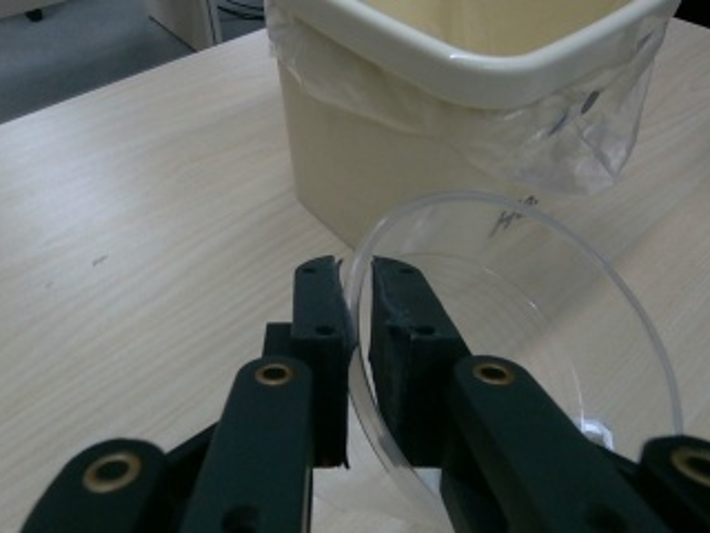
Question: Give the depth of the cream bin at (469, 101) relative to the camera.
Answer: around 17.9 cm

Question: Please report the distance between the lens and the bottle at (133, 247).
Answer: No bottle in view, so I can't say.

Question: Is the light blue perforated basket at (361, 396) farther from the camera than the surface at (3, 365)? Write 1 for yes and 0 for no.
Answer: There isn't a light blue perforated basket in this view.

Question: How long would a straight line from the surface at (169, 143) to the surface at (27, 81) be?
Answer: around 172.4 cm

